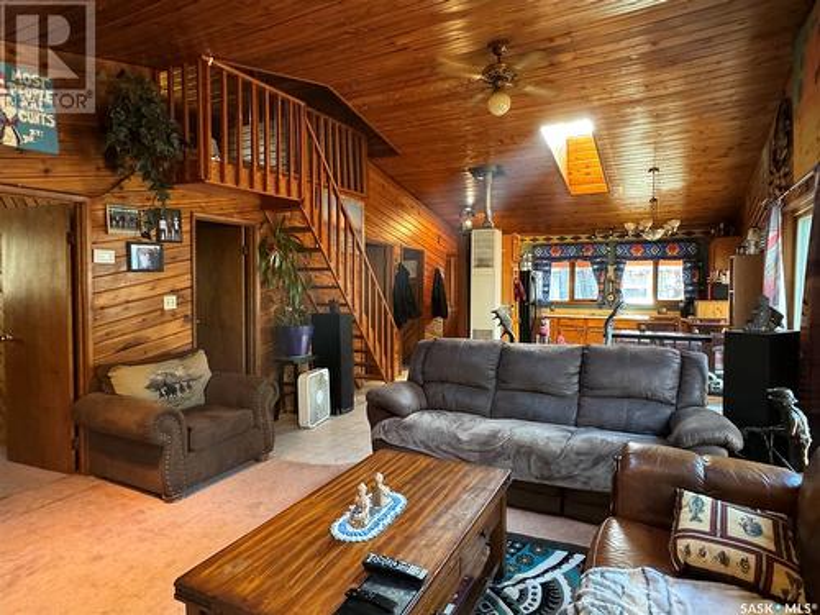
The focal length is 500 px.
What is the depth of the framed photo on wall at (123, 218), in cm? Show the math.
Endpoints: (105, 220), (141, 220)
True span: about 26.7 cm
Apparent span = 141 - 105 = 36 px
Depth = focal length * true span / apparent span = 500 * 26.7 / 36 = 370.8 cm
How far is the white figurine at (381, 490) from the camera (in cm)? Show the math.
Endpoints: (379, 472), (379, 507)
True span: about 13.7 cm
Apparent span = 507 - 472 = 35 px
Depth = focal length * true span / apparent span = 500 * 13.7 / 35 = 195.7 cm
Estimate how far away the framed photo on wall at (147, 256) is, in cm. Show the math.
Endpoints: (126, 256), (164, 256)
True span: about 29.6 cm
Apparent span = 164 - 126 = 38 px
Depth = focal length * true span / apparent span = 500 * 29.6 / 38 = 389.5 cm
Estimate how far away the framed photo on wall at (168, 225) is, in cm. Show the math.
Endpoints: (169, 208), (169, 242)
True span: about 27.6 cm
Apparent span = 242 - 208 = 34 px
Depth = focal length * true span / apparent span = 500 * 27.6 / 34 = 405.9 cm
